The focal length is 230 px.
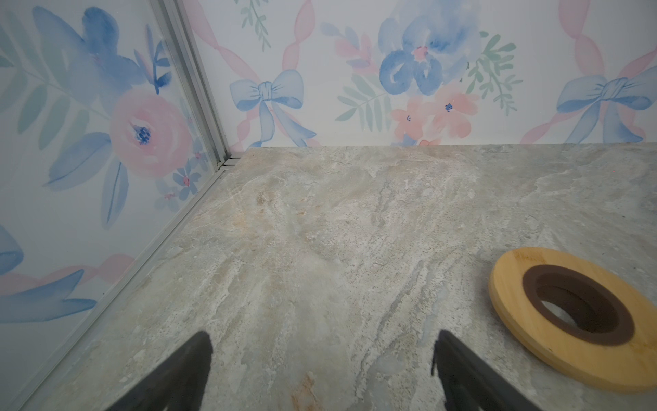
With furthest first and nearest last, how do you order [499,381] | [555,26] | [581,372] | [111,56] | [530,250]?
[555,26], [111,56], [530,250], [581,372], [499,381]

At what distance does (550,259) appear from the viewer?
203 millimetres

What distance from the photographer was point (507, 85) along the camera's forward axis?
37.9cm

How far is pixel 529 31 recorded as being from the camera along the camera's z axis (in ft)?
1.112

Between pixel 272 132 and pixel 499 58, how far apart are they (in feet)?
1.331

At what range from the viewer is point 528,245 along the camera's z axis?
0.244 metres

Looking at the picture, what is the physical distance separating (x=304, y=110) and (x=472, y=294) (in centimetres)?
38.4

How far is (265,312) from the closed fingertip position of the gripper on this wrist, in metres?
0.131

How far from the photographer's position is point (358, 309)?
0.204m

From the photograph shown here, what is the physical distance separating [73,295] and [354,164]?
39.7 cm

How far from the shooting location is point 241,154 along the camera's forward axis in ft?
1.644

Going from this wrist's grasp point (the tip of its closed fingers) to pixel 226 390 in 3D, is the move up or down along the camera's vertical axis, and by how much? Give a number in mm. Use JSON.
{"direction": "down", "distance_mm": 71}

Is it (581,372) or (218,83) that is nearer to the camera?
(581,372)

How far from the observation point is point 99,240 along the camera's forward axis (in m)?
0.284

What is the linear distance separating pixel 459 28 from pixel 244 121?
1.302 feet

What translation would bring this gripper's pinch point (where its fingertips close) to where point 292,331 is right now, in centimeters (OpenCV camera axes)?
(-2.5, 4.5, 10.0)

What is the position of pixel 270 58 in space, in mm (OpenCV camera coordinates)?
(-91, -247, 401)

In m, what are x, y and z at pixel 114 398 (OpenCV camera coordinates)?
(-0.152, 0.128, 0.167)

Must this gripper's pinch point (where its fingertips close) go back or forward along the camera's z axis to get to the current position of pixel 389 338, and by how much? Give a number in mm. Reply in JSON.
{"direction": "forward", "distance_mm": 90}

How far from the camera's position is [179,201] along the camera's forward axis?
0.411 meters

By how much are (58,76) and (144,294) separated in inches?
9.27

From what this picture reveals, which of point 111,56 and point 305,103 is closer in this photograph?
point 111,56

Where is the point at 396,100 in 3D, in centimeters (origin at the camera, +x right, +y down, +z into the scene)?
(13.2, -18.4, 41.3)

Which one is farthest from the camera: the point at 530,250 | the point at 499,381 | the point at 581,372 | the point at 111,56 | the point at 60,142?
the point at 111,56

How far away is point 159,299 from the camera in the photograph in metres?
0.226

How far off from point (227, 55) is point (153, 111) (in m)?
0.155
